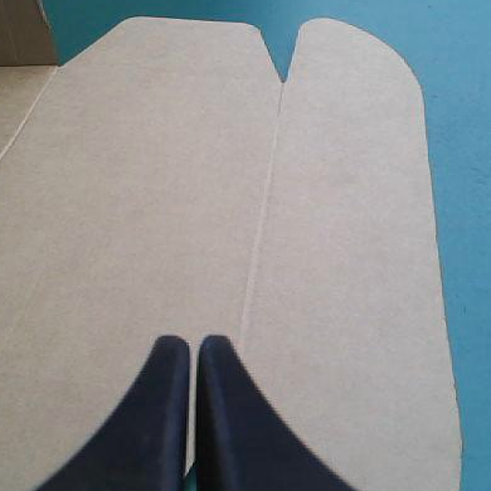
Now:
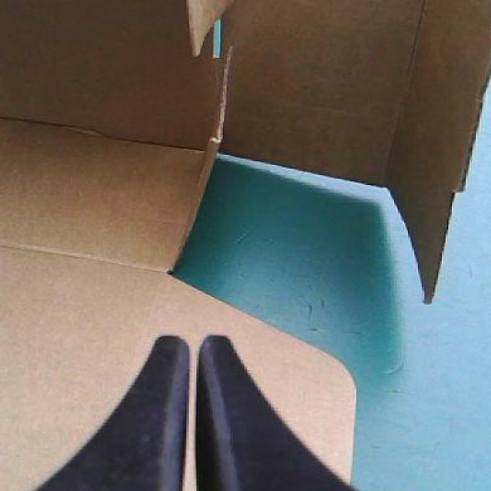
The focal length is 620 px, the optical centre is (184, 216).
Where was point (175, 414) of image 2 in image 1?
on the gripper
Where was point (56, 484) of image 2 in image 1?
on the gripper
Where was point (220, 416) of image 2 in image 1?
on the gripper
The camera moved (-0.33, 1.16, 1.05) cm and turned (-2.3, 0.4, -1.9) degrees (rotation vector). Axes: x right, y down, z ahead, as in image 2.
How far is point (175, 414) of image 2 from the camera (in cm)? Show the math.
Match in image 1: it moves with the camera, so can't triangulate
Depth by eye ≈ 8.9 cm
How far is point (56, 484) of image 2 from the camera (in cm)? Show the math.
Match in image 1: it moves with the camera, so can't triangulate
Depth by eye ≈ 7.1 cm
